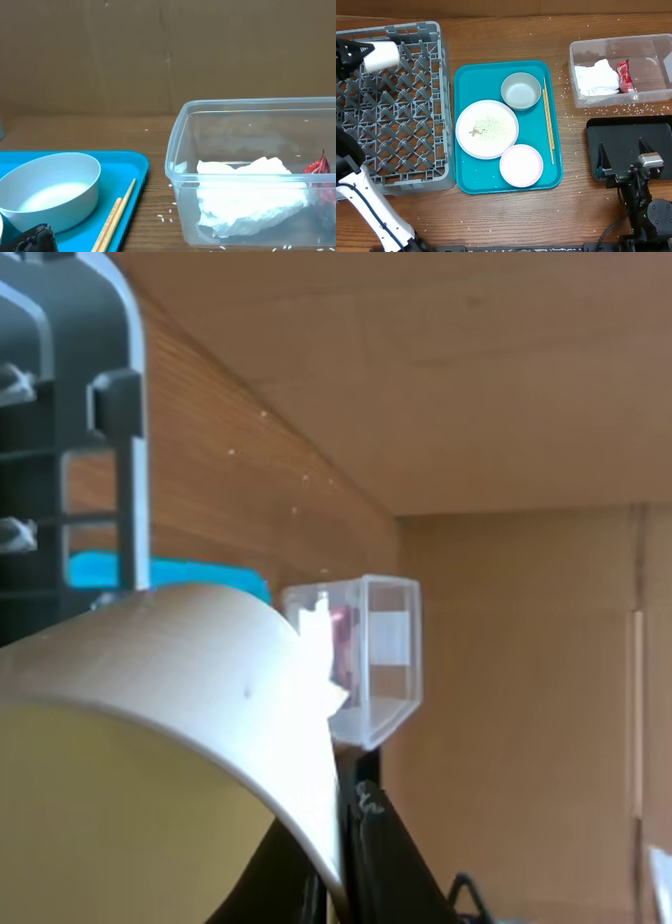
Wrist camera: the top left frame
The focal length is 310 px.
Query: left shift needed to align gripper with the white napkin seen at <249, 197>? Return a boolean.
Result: False
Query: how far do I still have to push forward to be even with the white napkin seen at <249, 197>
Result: Around 6.5 inches.
